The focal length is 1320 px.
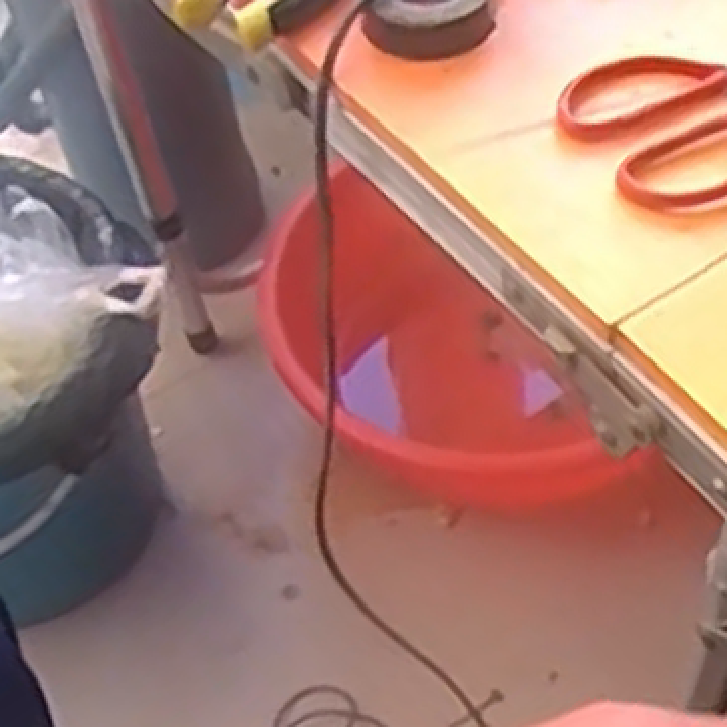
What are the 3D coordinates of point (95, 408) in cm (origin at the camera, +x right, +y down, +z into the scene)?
(-17.0, 3.0, 87.8)

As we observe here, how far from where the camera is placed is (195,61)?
1.082 meters

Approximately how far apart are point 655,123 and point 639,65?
0.110 ft

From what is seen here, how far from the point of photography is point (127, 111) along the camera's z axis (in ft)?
3.254

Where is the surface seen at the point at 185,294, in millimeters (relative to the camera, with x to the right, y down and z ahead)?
(-147, -57, 1151)

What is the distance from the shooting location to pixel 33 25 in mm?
1067

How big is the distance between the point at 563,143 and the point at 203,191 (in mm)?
703

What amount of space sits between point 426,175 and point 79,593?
66.1cm

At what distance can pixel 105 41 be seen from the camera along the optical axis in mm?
937

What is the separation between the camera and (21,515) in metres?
0.888

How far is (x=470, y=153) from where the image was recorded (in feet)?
1.665

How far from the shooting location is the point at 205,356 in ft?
3.860

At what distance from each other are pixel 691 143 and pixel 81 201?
564 millimetres

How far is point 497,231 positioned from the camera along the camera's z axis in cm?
48.3

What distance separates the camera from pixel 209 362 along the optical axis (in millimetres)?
1176

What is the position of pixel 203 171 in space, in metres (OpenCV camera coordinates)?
(-0.132, -0.161, 1.163)
